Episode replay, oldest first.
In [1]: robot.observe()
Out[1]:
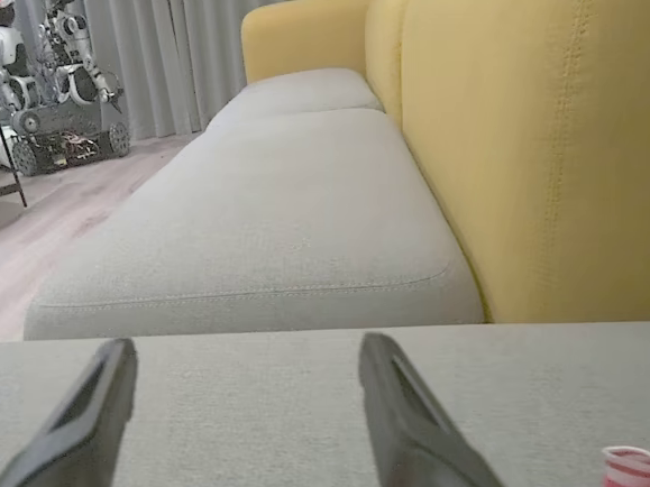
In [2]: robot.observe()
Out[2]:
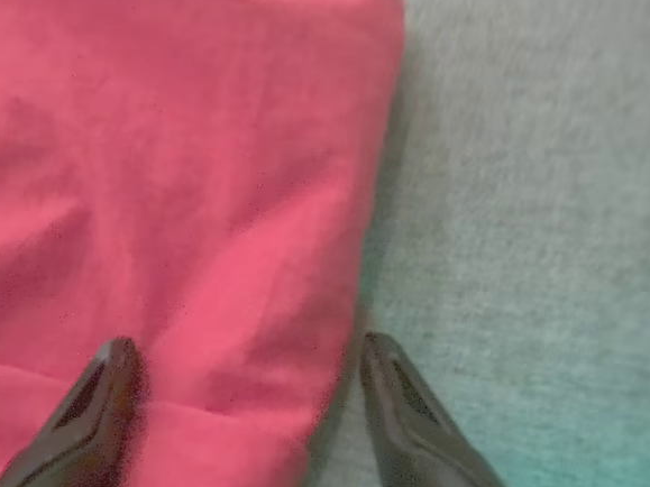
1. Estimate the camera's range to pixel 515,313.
About 110 millimetres
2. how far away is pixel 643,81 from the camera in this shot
About 133 millimetres
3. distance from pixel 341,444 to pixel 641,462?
About 48 millimetres
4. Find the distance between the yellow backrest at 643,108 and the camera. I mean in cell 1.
About 487 millimetres
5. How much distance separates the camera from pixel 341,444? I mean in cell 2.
About 104 millimetres
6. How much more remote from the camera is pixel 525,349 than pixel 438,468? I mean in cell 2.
About 27 millimetres
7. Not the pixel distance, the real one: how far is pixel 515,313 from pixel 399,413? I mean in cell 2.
About 35 millimetres
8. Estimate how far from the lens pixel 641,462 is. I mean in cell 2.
About 91 millimetres
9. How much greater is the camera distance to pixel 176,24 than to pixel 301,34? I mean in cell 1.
About 795 millimetres
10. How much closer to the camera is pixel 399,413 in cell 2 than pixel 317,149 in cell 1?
993 millimetres
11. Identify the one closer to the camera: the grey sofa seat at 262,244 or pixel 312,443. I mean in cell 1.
Pixel 312,443
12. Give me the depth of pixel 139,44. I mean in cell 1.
About 3607 millimetres
